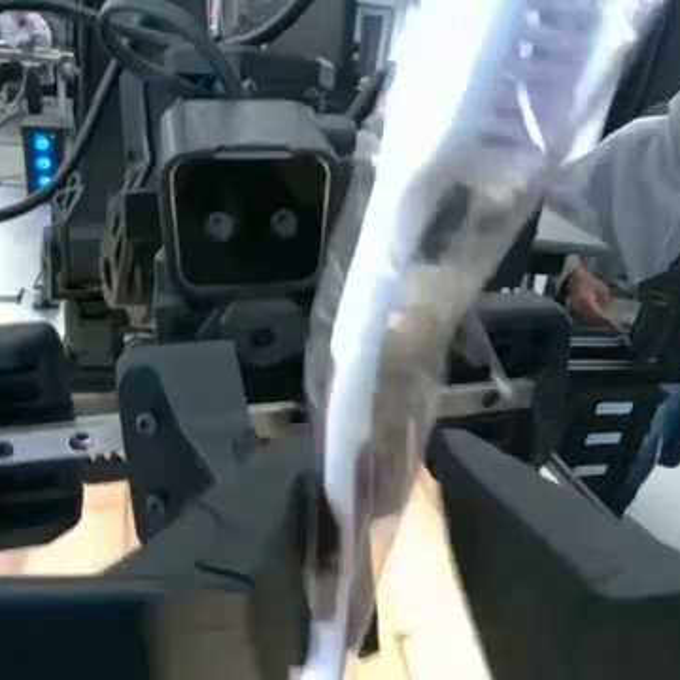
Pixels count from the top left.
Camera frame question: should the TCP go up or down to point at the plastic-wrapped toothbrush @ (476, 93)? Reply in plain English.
Direction: up.
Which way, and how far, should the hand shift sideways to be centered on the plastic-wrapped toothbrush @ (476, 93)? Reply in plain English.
Roughly 0.9cm right.
